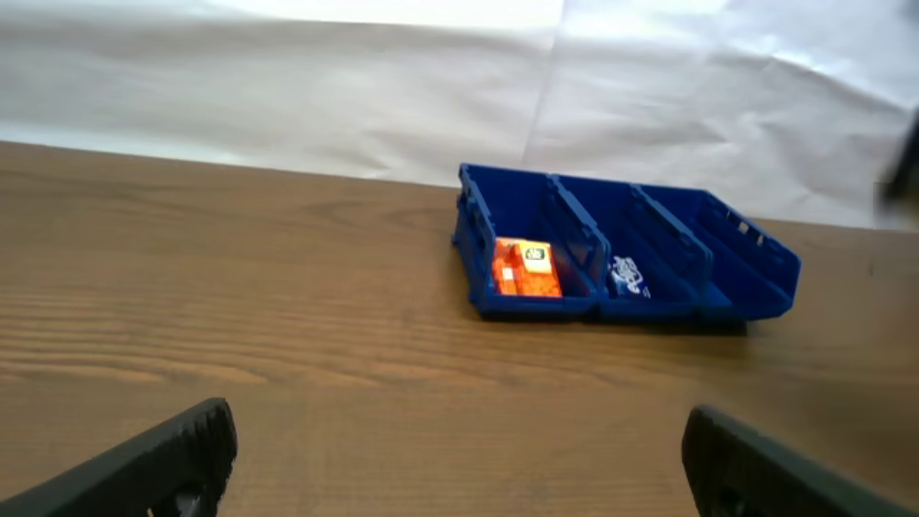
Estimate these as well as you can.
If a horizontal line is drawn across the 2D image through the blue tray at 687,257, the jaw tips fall below it.
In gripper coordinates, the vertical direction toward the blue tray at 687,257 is down.
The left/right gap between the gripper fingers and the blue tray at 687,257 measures 19.2 centimetres to the right.
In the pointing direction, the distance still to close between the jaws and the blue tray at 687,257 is 31.3 centimetres.
